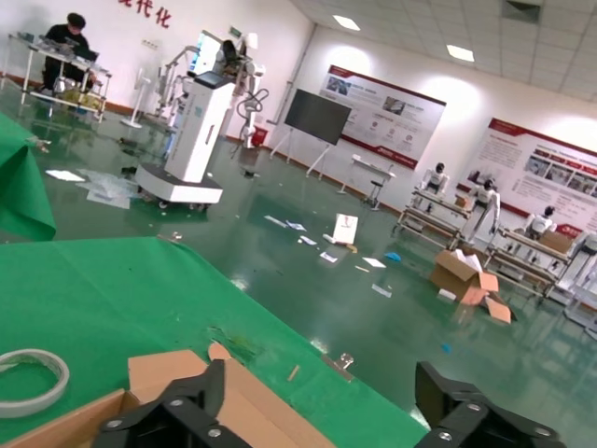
Given the spot at pixel (502,259) and the spot at pixel (357,35), return the one closer to the camera.
Answer:
the spot at pixel (502,259)
Given the spot at pixel (578,104) and the spot at pixel (364,343), return the one closer to the camera.
Answer:
the spot at pixel (364,343)
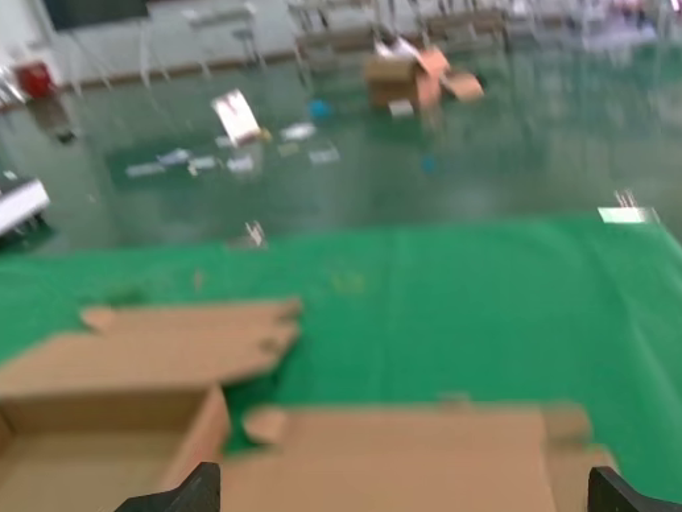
Given the spot at pixel (508,197) and the spot at pixel (49,320), return the one closer to the camera.
Answer:
the spot at pixel (49,320)
Given the spot at pixel (516,75) and the spot at pixel (176,48), return the one closer to the camera.
Answer:
the spot at pixel (516,75)
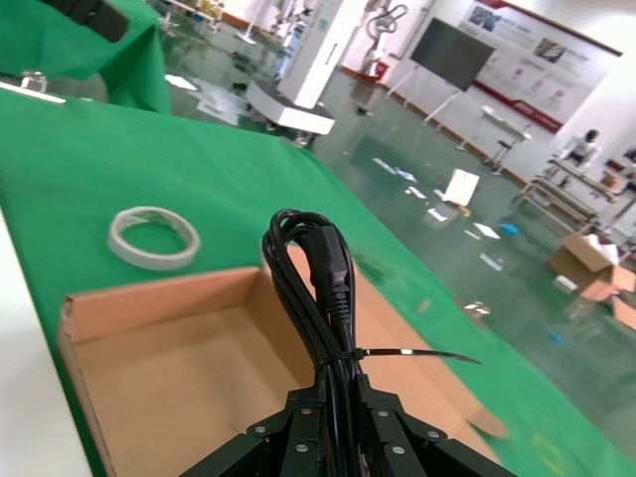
Given the spot at pixel (185,244) and the spot at pixel (375,30), return the one closer to the camera.
Answer:
the spot at pixel (185,244)
Given the spot at pixel (515,14) and the spot at pixel (274,124), return the one closer to the camera.
Answer:
the spot at pixel (274,124)
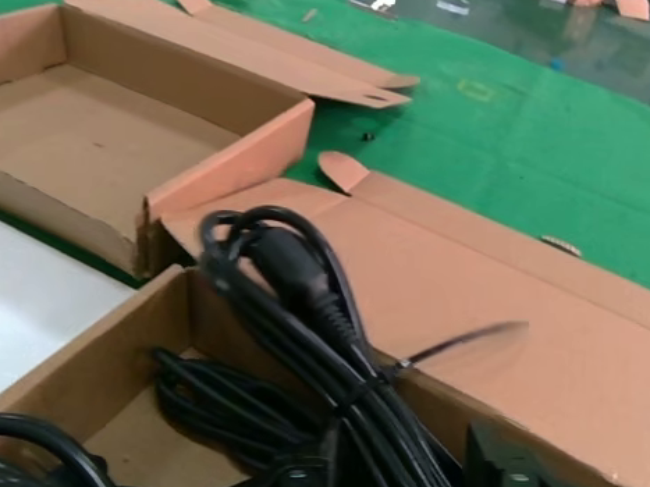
Given the spot at pixel (117,138) and the spot at pixel (263,56), return the one closer to the camera.
Answer:
the spot at pixel (117,138)
Given the spot at pixel (351,13) and the spot at pixel (398,219), return the one closer to the camera.
Answer:
the spot at pixel (398,219)
